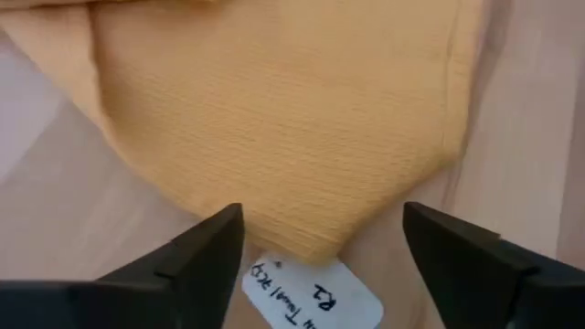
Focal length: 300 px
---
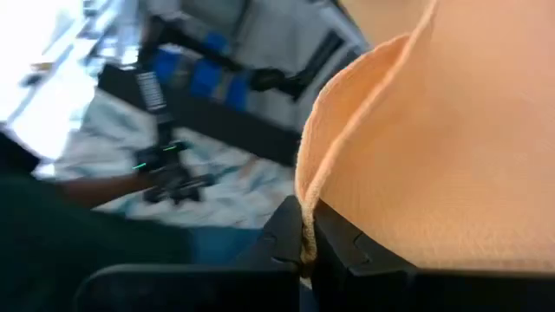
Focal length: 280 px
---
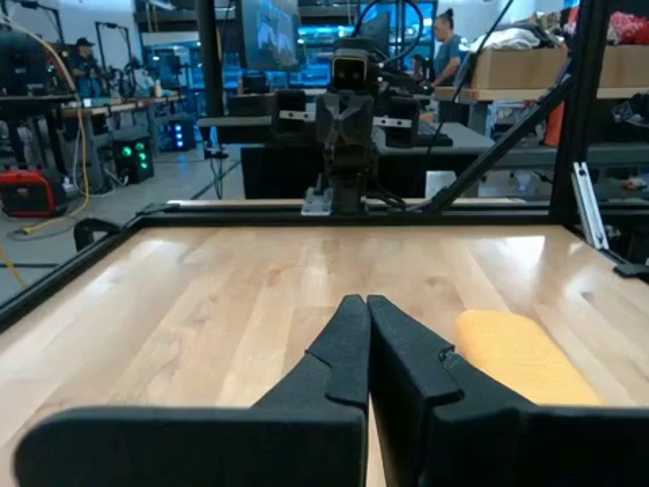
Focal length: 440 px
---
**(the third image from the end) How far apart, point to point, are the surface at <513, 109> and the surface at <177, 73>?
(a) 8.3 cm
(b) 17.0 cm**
b

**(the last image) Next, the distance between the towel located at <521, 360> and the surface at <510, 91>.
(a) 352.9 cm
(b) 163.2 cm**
b

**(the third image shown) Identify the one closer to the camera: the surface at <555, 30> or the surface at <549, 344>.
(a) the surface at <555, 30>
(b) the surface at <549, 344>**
b

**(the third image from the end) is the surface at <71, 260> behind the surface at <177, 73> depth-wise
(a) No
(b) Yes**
a

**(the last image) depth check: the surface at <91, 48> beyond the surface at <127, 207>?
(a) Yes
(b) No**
a

